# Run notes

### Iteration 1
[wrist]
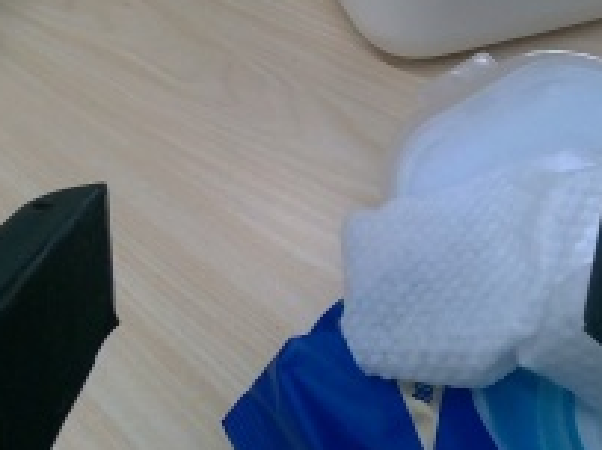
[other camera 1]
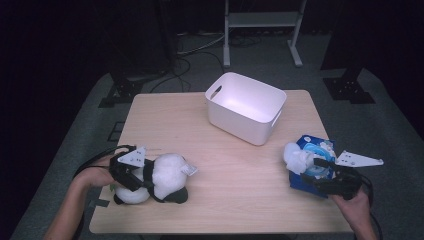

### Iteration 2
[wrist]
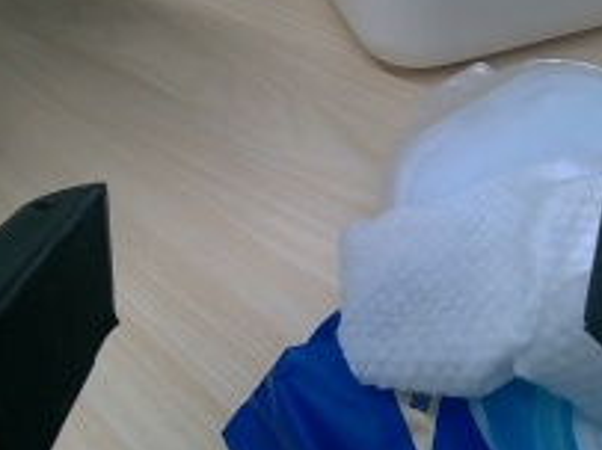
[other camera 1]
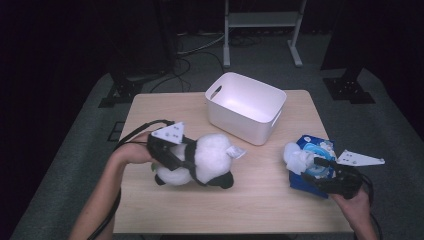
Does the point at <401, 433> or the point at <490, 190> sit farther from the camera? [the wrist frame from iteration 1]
point at <490, 190>

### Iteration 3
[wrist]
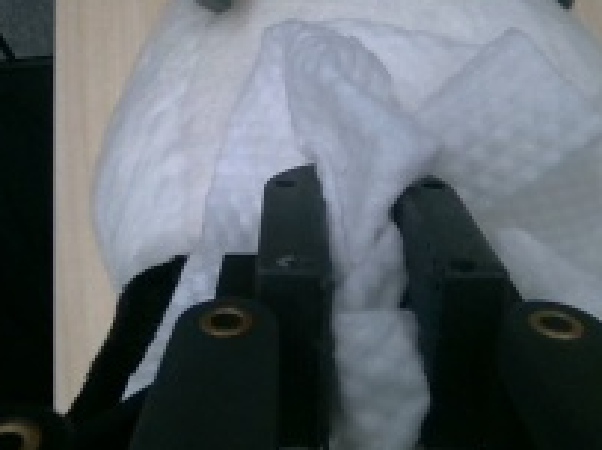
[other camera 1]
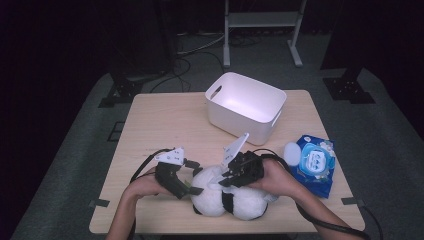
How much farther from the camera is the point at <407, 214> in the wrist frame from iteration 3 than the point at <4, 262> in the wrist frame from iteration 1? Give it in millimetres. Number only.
21
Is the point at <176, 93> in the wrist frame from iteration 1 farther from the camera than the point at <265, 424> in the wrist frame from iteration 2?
Yep
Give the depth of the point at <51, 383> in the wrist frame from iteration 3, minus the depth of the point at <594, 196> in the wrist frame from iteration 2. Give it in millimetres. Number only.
184
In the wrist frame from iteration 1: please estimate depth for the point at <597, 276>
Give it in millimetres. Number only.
98
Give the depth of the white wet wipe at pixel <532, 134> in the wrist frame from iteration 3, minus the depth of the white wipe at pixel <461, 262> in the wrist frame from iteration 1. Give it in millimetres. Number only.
-45
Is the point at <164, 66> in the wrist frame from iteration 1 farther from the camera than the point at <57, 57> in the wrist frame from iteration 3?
Yep
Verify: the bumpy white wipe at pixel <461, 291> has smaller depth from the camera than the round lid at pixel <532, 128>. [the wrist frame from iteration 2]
Yep
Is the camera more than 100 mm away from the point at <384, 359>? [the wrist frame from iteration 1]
Yep
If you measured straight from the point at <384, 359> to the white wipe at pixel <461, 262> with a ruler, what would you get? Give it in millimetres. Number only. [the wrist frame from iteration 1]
31
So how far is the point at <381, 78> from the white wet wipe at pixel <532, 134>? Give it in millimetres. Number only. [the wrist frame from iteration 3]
28
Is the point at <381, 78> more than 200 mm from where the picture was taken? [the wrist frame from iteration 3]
Nope
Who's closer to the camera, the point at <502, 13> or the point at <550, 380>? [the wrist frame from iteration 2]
point at <550, 380>
